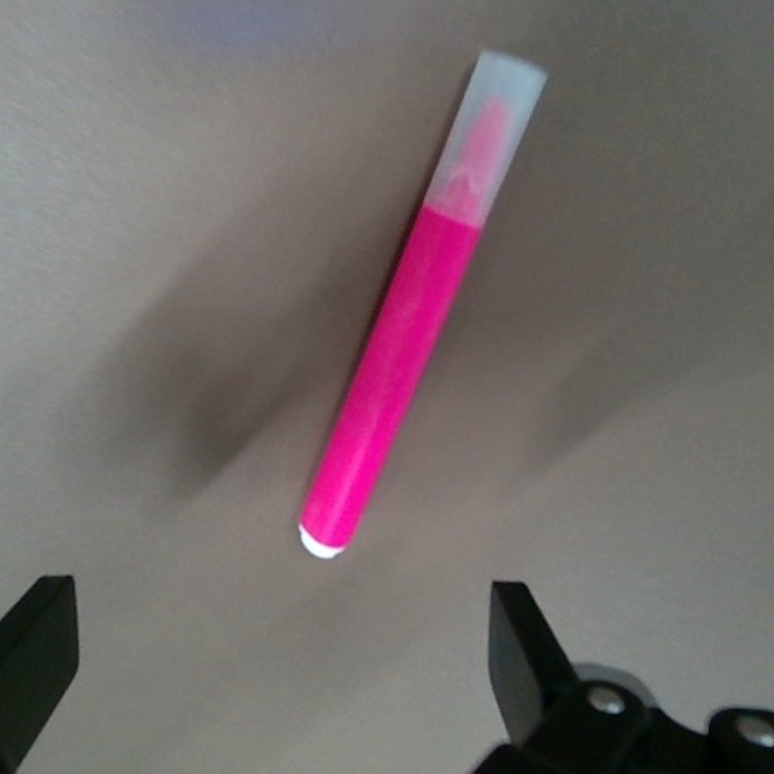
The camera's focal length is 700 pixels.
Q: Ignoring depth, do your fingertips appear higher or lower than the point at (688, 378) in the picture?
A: lower
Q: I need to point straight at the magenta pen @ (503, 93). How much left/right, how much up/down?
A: 4.7 cm to the right / 11.4 cm up
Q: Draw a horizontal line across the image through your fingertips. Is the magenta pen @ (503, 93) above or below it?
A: above
